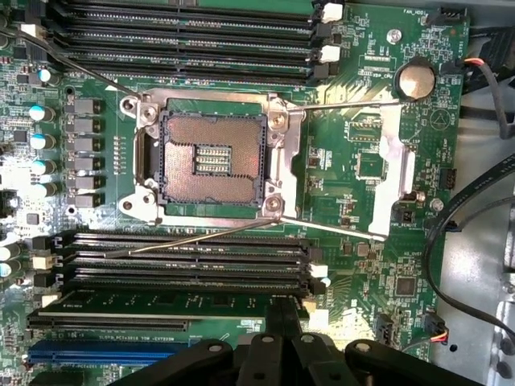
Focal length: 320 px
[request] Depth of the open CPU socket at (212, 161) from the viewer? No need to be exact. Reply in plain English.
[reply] I'd estimate 18 cm.
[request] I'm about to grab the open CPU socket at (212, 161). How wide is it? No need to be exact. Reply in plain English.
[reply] About 9 cm across.
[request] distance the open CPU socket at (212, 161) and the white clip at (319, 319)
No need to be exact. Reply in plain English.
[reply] Close to 12 cm.
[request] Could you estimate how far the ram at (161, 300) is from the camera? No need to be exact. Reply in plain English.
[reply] I'd estimate 17 cm.
